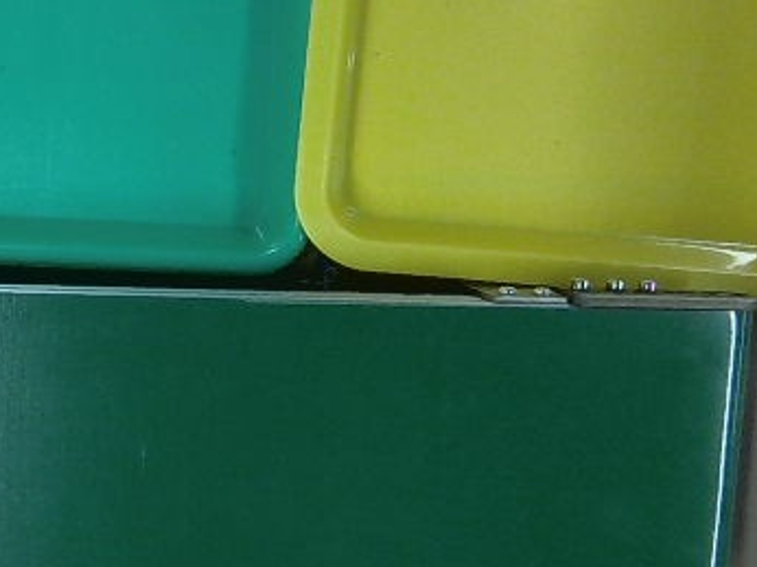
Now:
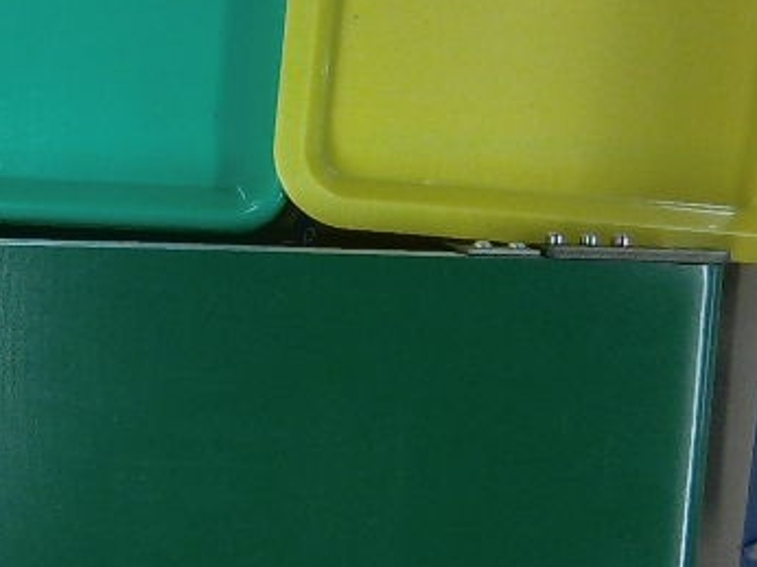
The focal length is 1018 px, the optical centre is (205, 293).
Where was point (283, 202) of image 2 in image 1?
[303, 243]
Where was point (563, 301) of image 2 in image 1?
[588, 349]
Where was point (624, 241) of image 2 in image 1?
[651, 287]
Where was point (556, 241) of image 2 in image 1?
[582, 287]
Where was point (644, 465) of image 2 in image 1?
[670, 514]
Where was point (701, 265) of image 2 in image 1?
[729, 311]
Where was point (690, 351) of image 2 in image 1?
[717, 399]
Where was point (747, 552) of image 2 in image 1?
out of view
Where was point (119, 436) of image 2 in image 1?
[136, 485]
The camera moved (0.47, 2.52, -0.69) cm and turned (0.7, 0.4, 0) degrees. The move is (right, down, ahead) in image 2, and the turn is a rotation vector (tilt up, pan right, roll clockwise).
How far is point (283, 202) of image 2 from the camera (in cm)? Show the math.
Match in image 1: (303, 243)
Lens distortion: small
Without the rotation = (303, 243) rotated by (-0.7, -0.4, 0) degrees = (296, 255)
Disparity in y = 255 − 202 = 53 px
Pixels from centre = 255 − 293 = -38 px
Depth = (focal length × move down − pixels from centre × move ahead) / disparity = (1018 × 2.52 − (-38) × (-0.69)) / 53 = (2565.36 − 26.22) / 53 = 2539.14 / 53 = 47.9 cm
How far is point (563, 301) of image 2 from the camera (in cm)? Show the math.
Match in image 1: (588, 349)
Lens distortion: small
Without the rotation = (588, 349) rotated by (-0.7, -0.4, 0) degrees = (580, 361)
Disparity in y = 361 − 301 = 60 px
Pixels from centre = 361 − 293 = 68 px
Depth = (focal length × move down − pixels from centre × move ahead) / disparity = (1018 × 2.52 − 68 × (-0.69)) / 60 = (2565.36 − (-46.92)) / 60 = 2612.28 / 60 = 43.5 cm
